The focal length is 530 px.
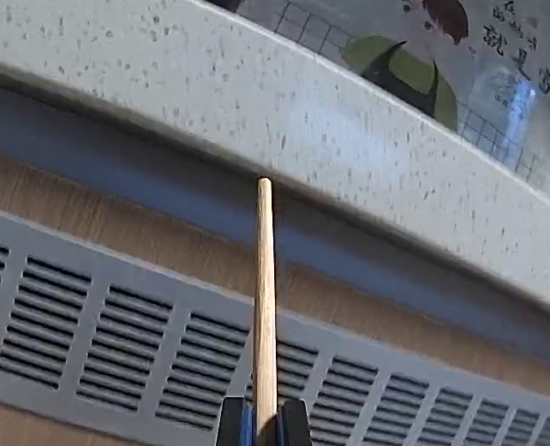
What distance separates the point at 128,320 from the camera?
0.218m

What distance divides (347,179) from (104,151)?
103 mm

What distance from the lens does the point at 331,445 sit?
0.849 ft

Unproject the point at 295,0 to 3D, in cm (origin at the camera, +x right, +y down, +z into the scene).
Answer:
(3.5, -37.4, 82.8)

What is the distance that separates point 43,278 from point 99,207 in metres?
0.039

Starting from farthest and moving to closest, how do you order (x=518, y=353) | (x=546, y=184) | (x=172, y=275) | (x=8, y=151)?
(x=546, y=184)
(x=518, y=353)
(x=172, y=275)
(x=8, y=151)

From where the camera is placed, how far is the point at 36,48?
0.176m

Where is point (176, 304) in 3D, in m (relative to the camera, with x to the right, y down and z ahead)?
(-0.043, 0.035, 0.225)

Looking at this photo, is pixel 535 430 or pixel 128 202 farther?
pixel 535 430

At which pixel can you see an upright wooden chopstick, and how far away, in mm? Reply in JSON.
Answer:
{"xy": [265, 313], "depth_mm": 142}

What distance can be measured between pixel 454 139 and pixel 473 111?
0.799 m

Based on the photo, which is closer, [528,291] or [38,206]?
[38,206]

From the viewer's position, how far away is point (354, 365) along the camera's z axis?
259 mm

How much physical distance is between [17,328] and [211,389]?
3.66 inches

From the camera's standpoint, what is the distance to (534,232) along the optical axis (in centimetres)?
26.4

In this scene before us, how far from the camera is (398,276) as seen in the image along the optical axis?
26.5 centimetres

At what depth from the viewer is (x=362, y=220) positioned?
0.779 ft

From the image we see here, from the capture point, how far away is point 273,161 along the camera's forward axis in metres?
0.211
